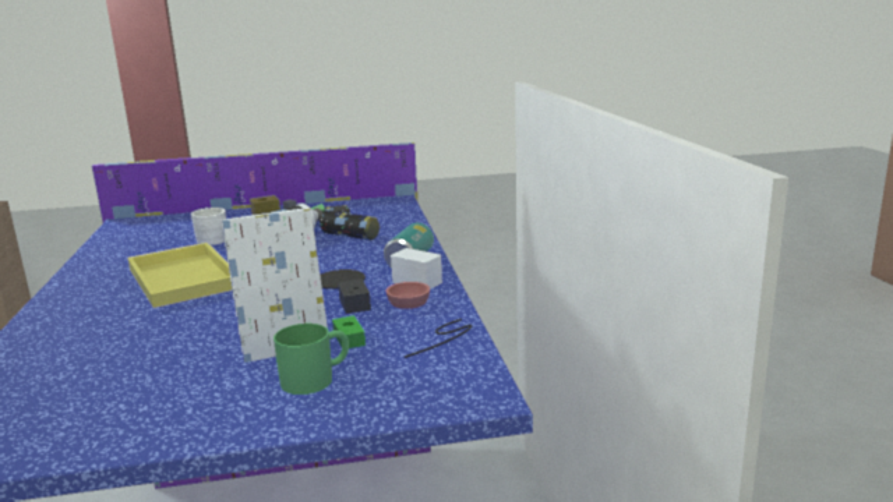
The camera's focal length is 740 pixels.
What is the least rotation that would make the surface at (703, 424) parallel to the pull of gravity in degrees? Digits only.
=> 0
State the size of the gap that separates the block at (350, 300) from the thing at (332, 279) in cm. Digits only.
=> 5.0
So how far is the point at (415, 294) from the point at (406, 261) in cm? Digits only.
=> 7.1
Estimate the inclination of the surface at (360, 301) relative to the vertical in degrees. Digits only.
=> 1
